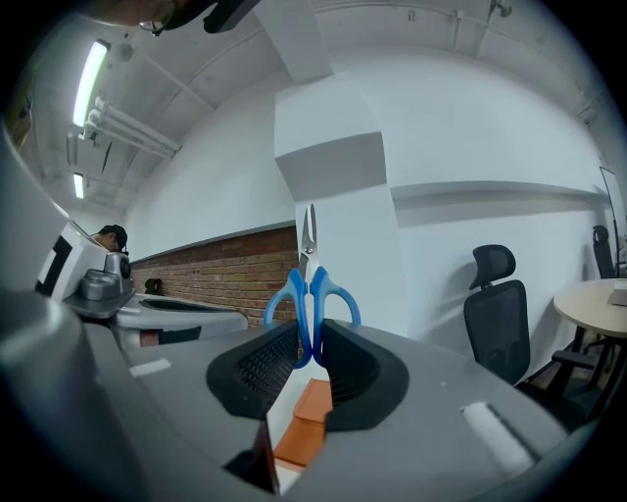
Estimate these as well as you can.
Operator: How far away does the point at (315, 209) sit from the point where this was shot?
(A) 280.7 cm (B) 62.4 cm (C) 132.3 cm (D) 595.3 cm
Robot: (B)
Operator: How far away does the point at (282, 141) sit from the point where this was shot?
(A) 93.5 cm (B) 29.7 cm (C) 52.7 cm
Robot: (C)
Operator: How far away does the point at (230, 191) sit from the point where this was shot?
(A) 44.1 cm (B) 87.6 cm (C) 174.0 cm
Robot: (B)
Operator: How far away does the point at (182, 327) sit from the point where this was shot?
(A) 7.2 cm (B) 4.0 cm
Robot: (A)
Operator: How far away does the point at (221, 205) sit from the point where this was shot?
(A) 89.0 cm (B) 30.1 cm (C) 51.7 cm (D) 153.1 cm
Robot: (A)
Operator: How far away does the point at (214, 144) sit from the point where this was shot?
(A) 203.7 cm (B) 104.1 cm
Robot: (B)
